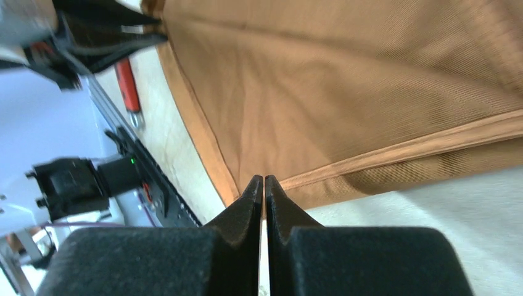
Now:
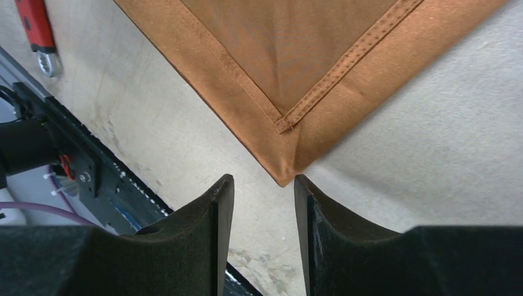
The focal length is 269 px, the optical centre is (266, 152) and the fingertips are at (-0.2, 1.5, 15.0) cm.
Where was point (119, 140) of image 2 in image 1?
[179, 181]
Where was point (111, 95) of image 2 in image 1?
[174, 149]
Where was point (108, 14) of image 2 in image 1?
[169, 98]
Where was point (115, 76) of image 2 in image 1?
[175, 138]
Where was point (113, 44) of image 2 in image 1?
[173, 117]
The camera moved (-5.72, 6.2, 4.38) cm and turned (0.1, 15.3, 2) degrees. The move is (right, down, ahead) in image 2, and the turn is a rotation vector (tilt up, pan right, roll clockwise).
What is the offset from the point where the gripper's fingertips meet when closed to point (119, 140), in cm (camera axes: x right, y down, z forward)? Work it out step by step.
Same point in image 1: (179, 181)
Lens distortion: small
With the camera's turn undone = (179, 181) rotated by (-0.1, -15.3, -2) degrees = (91, 190)
Parallax in y = 190 - 140 = 50 px
Pixels from centre = 190 - 152 = 38 px
Depth = (focal length * move down - pixels from centre * move ahead) / parallax = (269 * 6.2 - 38 * 4.38) / 50 = (1667.8 - 166.44) / 50 = 1501.36 / 50 = 30.0 cm
Right of the camera: about -16.6 cm
Down from the camera: about -1.3 cm
From the fingertips = (right, down, depth) - fingertips = (-16.6, -1.3, 30.0) - (-0.2, 1.5, 15.0) = (-16.4, -2.8, 15.0) cm
Between the fingers? no
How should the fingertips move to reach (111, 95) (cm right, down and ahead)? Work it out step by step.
Same point in image 1: (174, 149)
Lens distortion: small
With the camera's turn undone = (174, 149) rotated by (-0.1, -15.3, -2) degrees = (83, 154)
Parallax in y = 154 - 95 = 59 px
Pixels from centre = 154 - 152 = 2 px
Depth = (focal length * move down - pixels from centre * move ahead) / parallax = (269 * 6.2 - 2 * 4.38) / 59 = (1667.8 - 8.76) / 59 = 1659.04 / 59 = 28.1 cm
Right of the camera: about -16.4 cm
Down from the camera: about -6.1 cm
From the fingertips = (right, down, depth) - fingertips = (-16.4, -6.1, 28.1) - (-0.2, 1.5, 15.0) = (-16.2, -7.6, 13.1) cm
Between the fingers? no
